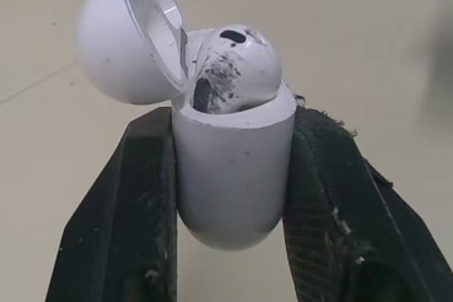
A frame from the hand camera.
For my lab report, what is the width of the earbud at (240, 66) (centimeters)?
1.3 centimeters or so.
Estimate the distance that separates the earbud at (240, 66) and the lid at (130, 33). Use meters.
approx 0.017 meters
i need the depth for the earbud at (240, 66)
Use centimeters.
I'd say 7.2 centimeters.
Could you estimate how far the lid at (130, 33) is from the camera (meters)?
Somewhere near 0.068 meters.
